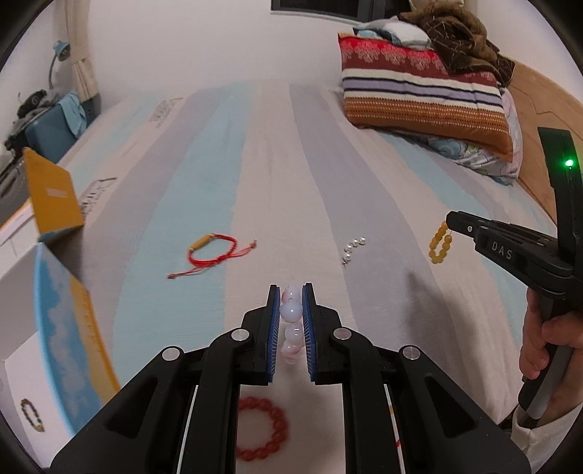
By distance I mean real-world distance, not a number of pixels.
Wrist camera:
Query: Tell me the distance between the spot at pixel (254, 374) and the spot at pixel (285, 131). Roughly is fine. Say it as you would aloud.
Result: Twenty-five inches
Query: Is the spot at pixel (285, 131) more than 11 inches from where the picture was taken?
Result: Yes
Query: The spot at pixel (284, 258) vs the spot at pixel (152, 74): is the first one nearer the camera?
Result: Yes
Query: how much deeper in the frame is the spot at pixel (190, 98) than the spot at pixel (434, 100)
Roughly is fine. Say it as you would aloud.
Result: Nine inches
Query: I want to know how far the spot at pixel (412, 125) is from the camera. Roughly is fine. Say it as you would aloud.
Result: Twenty-four inches
